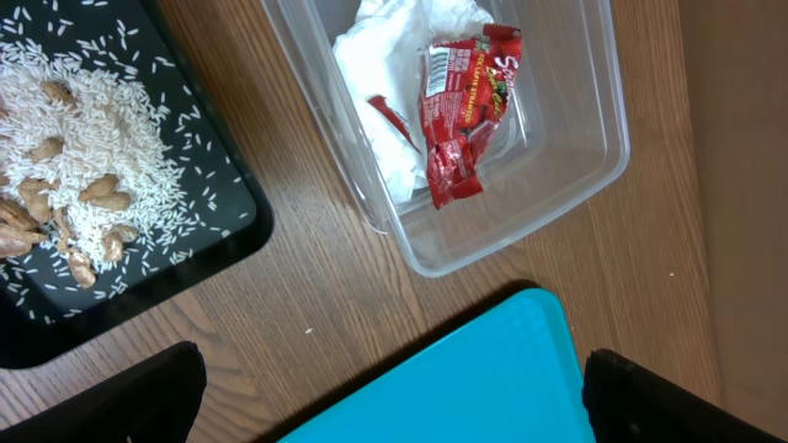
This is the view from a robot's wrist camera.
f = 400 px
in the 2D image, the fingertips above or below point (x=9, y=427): Above
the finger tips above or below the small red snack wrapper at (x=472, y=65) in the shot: Below
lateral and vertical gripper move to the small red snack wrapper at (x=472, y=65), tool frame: Right by 5.1 centimetres / up by 4.9 centimetres
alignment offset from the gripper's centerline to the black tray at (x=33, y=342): Left by 24.3 centimetres / down by 11.7 centimetres
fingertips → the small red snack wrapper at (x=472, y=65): 22.7 centimetres
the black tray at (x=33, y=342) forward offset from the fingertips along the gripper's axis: 13.2 centimetres
